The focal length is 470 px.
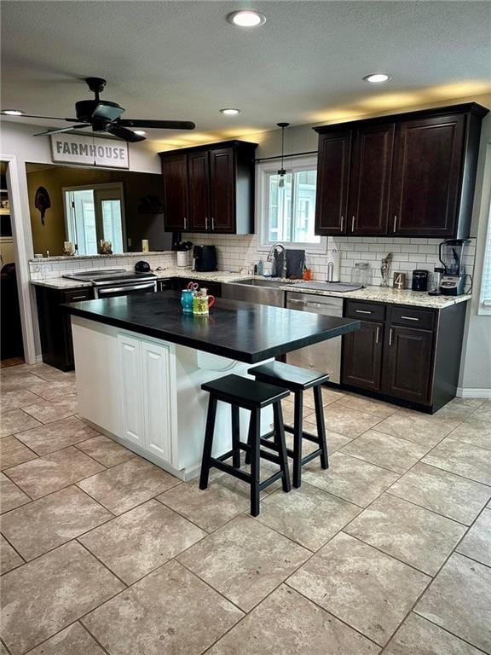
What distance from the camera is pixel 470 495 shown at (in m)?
2.69

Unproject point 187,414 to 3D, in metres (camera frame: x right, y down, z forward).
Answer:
(-0.34, 0.51, 2.77)

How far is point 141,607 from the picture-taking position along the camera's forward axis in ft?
6.18

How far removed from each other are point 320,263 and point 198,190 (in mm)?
1812

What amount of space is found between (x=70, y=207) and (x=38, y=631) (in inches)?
180

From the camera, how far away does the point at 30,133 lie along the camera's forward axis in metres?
4.85

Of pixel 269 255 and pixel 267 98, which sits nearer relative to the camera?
pixel 267 98

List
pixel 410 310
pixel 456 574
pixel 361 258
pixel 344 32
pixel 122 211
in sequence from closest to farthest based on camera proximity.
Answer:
pixel 456 574
pixel 344 32
pixel 410 310
pixel 361 258
pixel 122 211

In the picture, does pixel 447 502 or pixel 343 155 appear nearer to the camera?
pixel 447 502

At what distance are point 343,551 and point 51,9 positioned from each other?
2902mm

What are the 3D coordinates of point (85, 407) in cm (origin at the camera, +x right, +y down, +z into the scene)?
(-120, 60, 352)

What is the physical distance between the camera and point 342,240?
188 inches

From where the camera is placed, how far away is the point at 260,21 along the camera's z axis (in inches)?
91.3

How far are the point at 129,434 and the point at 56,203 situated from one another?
3.26 meters

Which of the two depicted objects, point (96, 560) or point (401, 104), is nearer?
point (96, 560)

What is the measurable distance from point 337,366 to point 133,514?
239 centimetres

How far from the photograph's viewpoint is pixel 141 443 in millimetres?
3047

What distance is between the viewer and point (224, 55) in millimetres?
2803

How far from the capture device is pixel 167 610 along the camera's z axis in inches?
73.7

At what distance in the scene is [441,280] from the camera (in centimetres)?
397

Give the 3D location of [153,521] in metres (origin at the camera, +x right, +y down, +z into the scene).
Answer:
(-0.48, 1.01, 2.44)

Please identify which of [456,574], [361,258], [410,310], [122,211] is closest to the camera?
[456,574]

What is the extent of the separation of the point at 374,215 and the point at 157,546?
317cm
